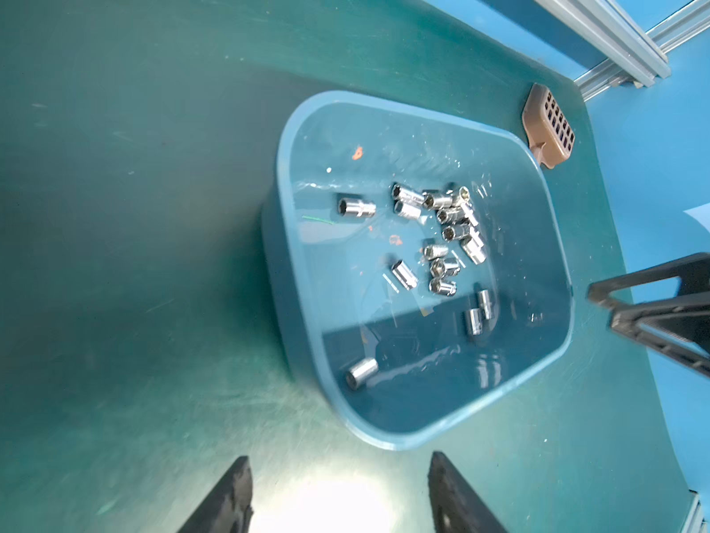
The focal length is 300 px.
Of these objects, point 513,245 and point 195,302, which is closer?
point 195,302

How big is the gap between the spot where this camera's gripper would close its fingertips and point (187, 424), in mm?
90

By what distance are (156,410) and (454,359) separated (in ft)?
0.66

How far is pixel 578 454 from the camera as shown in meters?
0.34

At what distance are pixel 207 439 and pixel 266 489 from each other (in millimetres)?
41

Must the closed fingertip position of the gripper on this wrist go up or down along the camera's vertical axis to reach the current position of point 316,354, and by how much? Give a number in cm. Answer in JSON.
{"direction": "up", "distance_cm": 2.1}

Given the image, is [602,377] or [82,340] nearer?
[82,340]

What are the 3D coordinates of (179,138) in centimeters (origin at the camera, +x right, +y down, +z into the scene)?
(-9.6, -6.5, 16.0)

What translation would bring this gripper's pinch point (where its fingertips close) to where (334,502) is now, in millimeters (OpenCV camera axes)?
(-8, 77, 78)

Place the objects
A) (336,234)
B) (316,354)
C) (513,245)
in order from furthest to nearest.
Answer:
(513,245)
(336,234)
(316,354)

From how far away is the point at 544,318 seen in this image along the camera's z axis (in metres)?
0.26

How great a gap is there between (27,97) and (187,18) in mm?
93

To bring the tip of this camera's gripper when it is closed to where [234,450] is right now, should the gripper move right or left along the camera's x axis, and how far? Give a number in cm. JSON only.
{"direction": "left", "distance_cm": 5.8}

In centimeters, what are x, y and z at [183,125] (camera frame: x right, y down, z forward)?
(-9.5, -7.3, 16.3)

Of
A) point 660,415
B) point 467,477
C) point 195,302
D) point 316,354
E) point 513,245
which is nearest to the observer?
point 316,354

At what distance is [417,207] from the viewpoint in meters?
0.25

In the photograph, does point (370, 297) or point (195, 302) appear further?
point (370, 297)

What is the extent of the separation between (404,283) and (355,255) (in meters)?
0.05

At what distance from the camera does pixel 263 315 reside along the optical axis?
16.7 cm

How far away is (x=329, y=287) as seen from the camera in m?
0.20

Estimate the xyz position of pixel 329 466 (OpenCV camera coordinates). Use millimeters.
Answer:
(-15, 112, 173)

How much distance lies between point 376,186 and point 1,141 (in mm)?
200

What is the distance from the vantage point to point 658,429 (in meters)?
0.49

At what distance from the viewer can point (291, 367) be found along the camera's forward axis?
16.5cm

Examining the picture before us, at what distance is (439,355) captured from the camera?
0.787 feet

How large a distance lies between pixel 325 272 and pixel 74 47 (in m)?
0.16

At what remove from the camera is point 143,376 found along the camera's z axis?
0.13 meters
